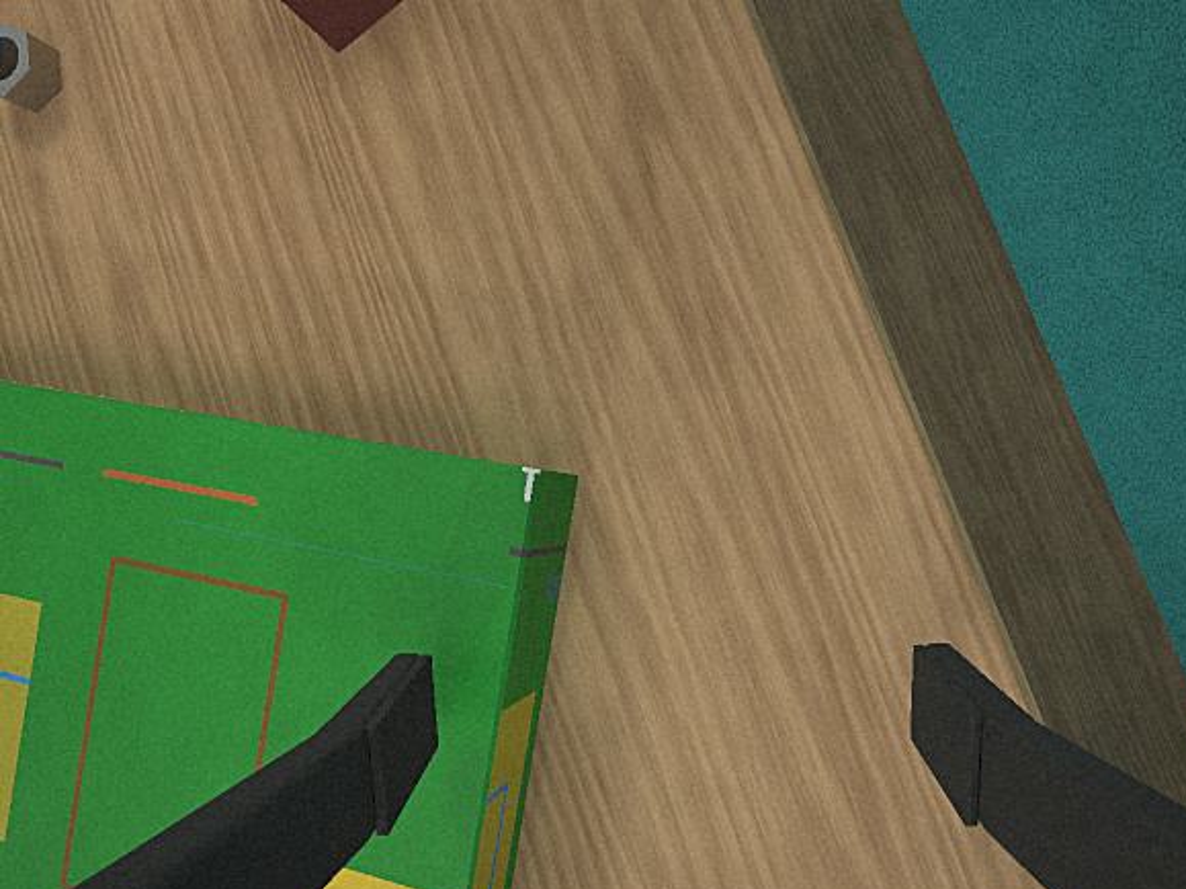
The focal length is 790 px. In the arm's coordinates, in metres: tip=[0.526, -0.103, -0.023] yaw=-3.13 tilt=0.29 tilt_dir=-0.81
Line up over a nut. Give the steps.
Nut: pixel (31, 72)
Where the gripper would land: (694, 668)
Error right in the picture: about -0.154 m
Error up in the picture: about 0.138 m
Picture right, in the arm's axes = (cos(yaw), sin(yaw)) = (cos(-3.13), sin(-3.13)) = (-1.000, -0.012)
Picture up, in the arm's axes = (-sin(yaw), cos(yaw)) = (0.012, -1.000)
Move = error right * picture right + error up * picture up = -0.154 * (-1.000, -0.012) + 0.138 * (0.012, -1.000) = (0.156, -0.136) m
Goal = tip + move = (0.526, -0.103) + (0.156, -0.136) = (0.682, -0.239) m
Length of the move = sqrt(0.156^2 + (-0.136)^2) = 0.207 m
Lined up before the move (within 0.02 m)? 0.207 >= 0.02, so no
